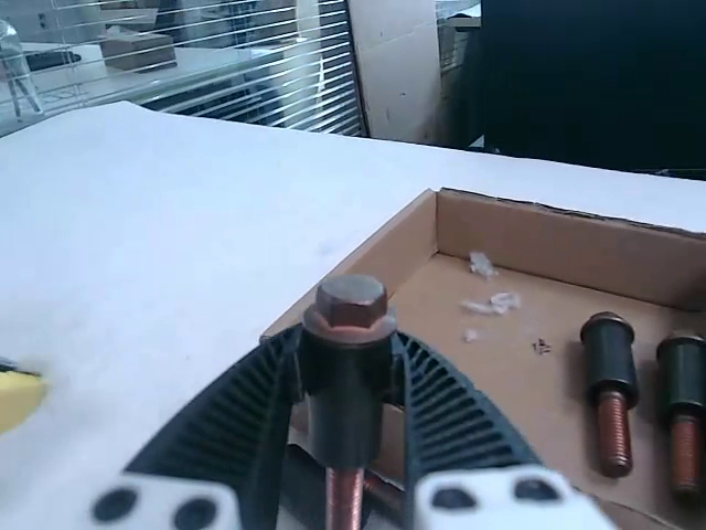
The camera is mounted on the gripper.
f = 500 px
Q1. How much distance separates the camera from pixel (x=393, y=342) (inches)? Digits only.
A1. 4.8

Q2. Taking depth into account, what's the distance between pixel (x=242, y=278) and pixel (x=450, y=463) (inches)? Digits only.
A2. 10.4

Q3. As seen in the photo, which lies farther from the camera: pixel (x=658, y=392) or pixel (x=537, y=269)?
A3. pixel (x=537, y=269)

Q4. What is the distance between the camera and pixel (x=114, y=362) (inches)? Digits only.
A4. 10.3

Q5. Between pixel (x=537, y=269) and pixel (x=114, y=362), what's the distance (inches)? Digits only.
A5. 9.8

